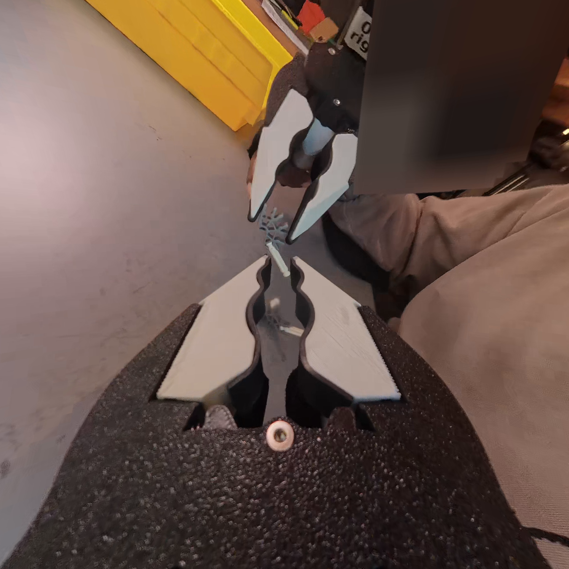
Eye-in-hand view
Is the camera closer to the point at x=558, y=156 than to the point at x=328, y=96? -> No
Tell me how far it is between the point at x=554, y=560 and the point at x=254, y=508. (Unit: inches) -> 9.0 in
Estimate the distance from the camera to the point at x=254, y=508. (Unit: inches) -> 1.7 in
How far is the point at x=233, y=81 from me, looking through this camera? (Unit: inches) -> 12.7 in
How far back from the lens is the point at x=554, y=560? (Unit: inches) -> 5.5 in
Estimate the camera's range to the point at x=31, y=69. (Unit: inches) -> 7.7 in
